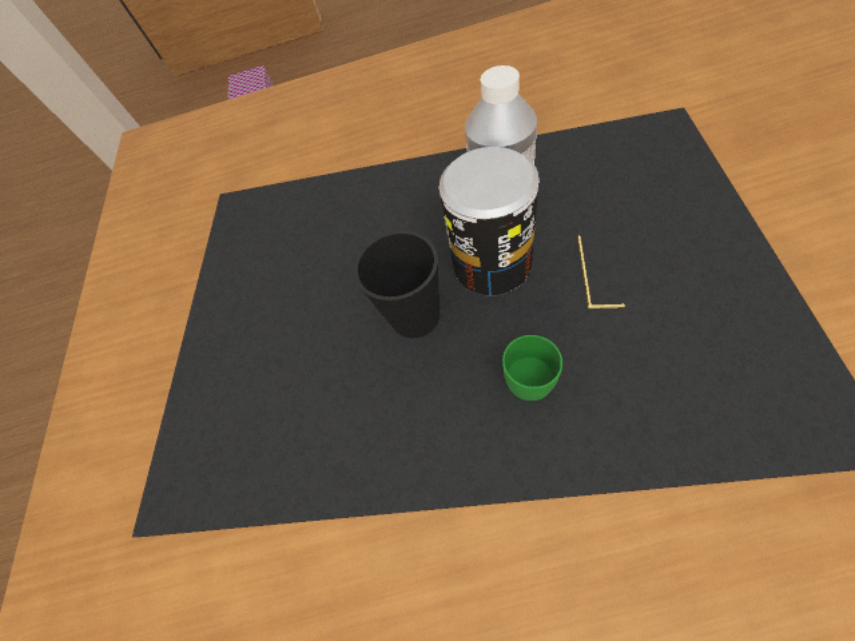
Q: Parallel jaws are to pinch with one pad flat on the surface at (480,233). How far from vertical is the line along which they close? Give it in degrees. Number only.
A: 90
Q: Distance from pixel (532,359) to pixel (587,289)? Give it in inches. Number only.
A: 3.4
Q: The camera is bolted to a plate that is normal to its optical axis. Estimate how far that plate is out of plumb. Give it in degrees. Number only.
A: 59
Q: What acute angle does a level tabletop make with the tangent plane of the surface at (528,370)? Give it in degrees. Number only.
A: 0
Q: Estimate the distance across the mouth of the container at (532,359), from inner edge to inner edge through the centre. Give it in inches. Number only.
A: 1.6
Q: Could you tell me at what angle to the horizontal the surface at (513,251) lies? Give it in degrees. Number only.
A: 90
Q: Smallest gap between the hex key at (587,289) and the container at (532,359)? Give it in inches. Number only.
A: 2.5
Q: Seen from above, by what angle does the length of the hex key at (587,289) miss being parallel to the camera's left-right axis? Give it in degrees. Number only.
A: 87
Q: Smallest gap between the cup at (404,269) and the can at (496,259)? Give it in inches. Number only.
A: 0.8
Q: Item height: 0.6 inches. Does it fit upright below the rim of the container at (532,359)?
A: yes
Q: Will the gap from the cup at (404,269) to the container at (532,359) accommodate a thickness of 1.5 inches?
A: yes
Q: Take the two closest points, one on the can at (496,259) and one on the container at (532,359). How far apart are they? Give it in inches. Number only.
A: 2.4
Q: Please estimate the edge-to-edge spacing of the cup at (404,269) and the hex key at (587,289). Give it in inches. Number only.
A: 5.1
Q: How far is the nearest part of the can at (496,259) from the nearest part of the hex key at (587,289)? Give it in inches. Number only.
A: 1.8
